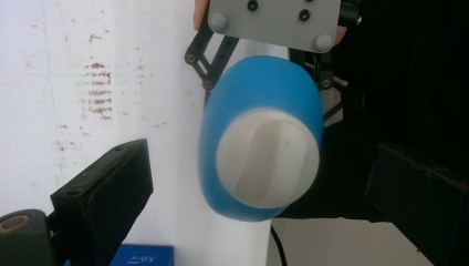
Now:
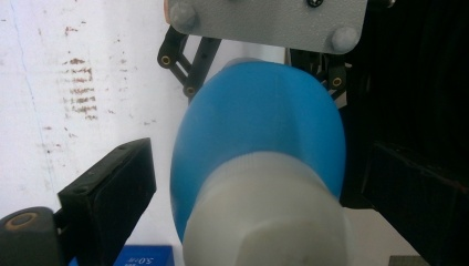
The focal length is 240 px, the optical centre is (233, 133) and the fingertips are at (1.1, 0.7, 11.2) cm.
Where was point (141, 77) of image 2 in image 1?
[155, 82]
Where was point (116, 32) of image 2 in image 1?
[136, 41]
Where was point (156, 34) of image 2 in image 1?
[172, 44]
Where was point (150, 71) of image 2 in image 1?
[165, 77]
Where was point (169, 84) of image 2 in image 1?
[181, 90]
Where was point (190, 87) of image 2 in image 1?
[208, 81]
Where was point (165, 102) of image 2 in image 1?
[176, 106]
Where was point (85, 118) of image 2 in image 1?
[100, 118]
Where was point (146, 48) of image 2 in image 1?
[162, 56]
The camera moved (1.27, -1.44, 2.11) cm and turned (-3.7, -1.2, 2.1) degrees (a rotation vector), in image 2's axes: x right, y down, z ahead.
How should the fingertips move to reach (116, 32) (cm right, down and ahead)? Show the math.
Match in image 1: (136, 41)
Lens distortion: small
Without the rotation = (136, 41) rotated by (3.7, 1.2, -2.1) degrees = (136, 27)
Shift in x = 136 - 116 = 20 px
Pixels from centre = 136 - 233 = -97 px
Depth = (focal length · move right - pixels from centre · move ahead) / shift = (240 · 1.27 - (-97) · 2.11) / 20 = (304.8 - (-204.67)) / 20 = 509.47 / 20 = 25.5 cm
Right of the camera = (x - centre x) · depth / focal length = (116 - 233) · 25.5 / 240 = -12.4 cm
Down from the camera = (y - centre y) · depth / focal length = (32 - 133) · 25.5 / 240 = -10.7 cm
From the fingertips = (right, down, depth) - fingertips = (-12.4, -10.7, 25.5) - (1.1, 0.7, 11.2) = (-13.5, -11.4, 14.3) cm
Between the fingers? no
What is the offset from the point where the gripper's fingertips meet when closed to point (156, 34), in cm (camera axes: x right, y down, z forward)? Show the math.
Match in image 1: (172, 44)
Lens distortion: small
Without the rotation = (172, 44) rotated by (3.7, 1.2, -2.1) degrees = (172, 29)
Shift in x = 172 - 156 = 16 px
Pixels from centre = 172 - 233 = -61 px
Depth = (focal length · move right - pixels from centre · move ahead) / shift = (240 · 1.27 - (-61) · 2.11) / 16 = (304.8 - (-128.71)) / 16 = 433.51 / 16 = 27.1 cm
Right of the camera = (x - centre x) · depth / focal length = (156 - 233) · 27.1 / 240 = -8.7 cm
Down from the camera = (y - centre y) · depth / focal length = (34 - 133) · 27.1 / 240 = -11.2 cm
From the fingertips = (right, down, depth) - fingertips = (-8.7, -11.2, 27.1) - (1.1, 0.7, 11.2) = (-9.8, -11.9, 15.9) cm
Between the fingers? no
